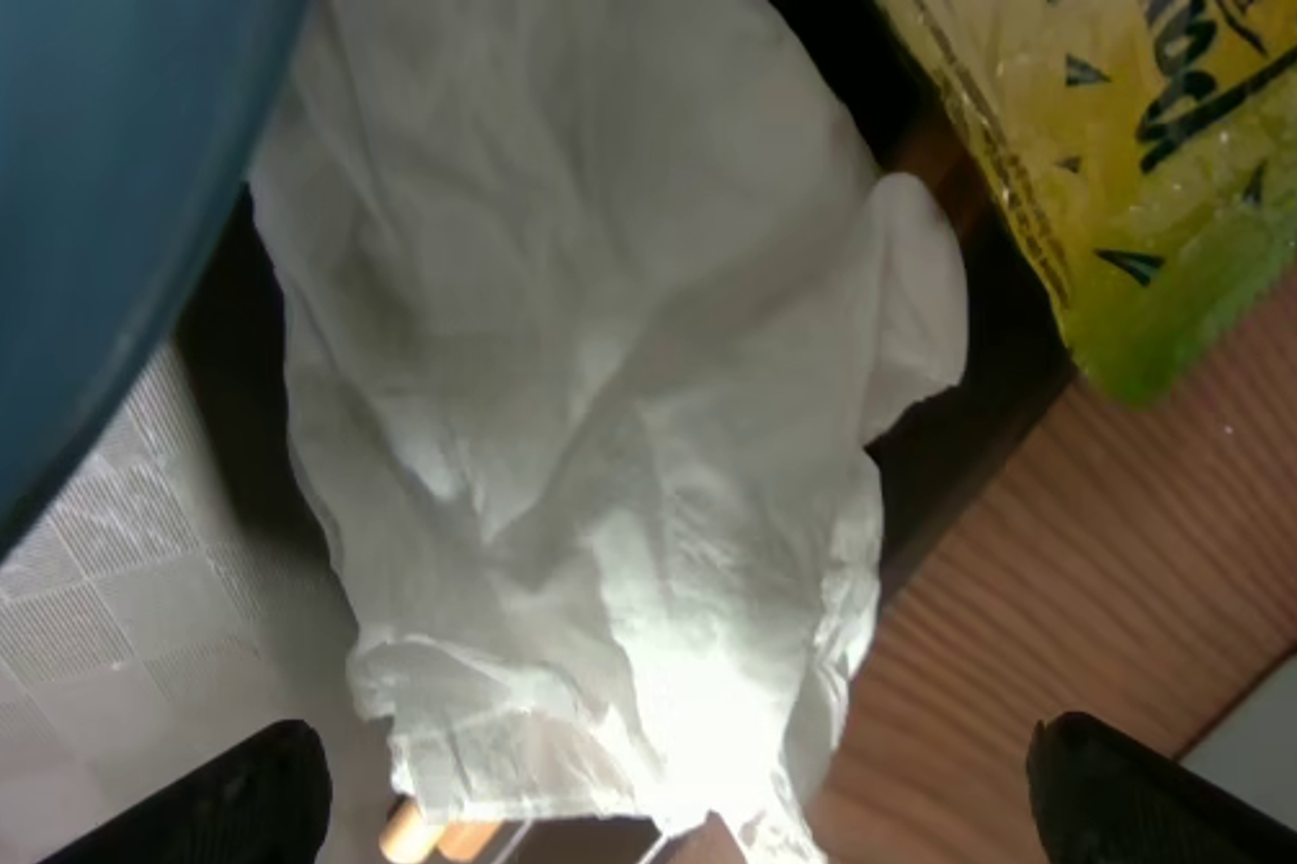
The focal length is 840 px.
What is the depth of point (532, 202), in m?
0.081
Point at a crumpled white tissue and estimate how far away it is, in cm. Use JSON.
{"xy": [599, 465], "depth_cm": 8.7}
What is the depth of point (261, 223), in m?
0.082
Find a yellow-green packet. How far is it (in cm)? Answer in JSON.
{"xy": [1166, 156], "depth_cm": 9.4}
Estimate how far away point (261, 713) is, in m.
0.113
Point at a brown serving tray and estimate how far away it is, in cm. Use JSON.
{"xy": [1197, 537], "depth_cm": 16.4}
